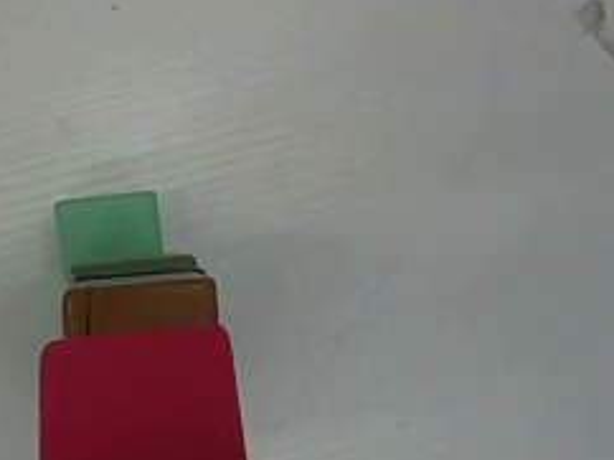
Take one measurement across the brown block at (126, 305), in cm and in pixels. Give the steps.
Actual span ≈ 2.8 cm
Opposite edges: (65, 310), (217, 298)
Span in pixels = √((217 − 65)² + (310 − 298)²) = 152 px
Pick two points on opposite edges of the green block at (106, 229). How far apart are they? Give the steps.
Actual span ≈ 2.9 cm
Opposite edges: (60, 238), (157, 221)
Span in pixels = √((157 − 60)² + (238 − 221)²) = 98 px
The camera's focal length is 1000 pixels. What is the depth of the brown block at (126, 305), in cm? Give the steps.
Distance from the camera = focal length × actual span / span in pixels = 1000 × 2.8 / 152 = 18.4 cm
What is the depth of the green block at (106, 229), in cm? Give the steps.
Distance from the camera = focal length × actual span / span in pixels = 1000 × 2.9 / 98 = 29.6 cm
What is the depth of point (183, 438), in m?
0.144
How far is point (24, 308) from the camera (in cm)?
31.7
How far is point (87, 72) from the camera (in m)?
0.309
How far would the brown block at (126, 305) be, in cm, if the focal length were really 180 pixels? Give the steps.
Distance from the camera = focal length × actual span / span in pixels = 180 × 2.8 / 152 = 3.3 cm
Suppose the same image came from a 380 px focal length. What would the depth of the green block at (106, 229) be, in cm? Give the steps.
Distance from the camera = focal length × actual span / span in pixels = 380 × 2.9 / 98 = 11.2 cm
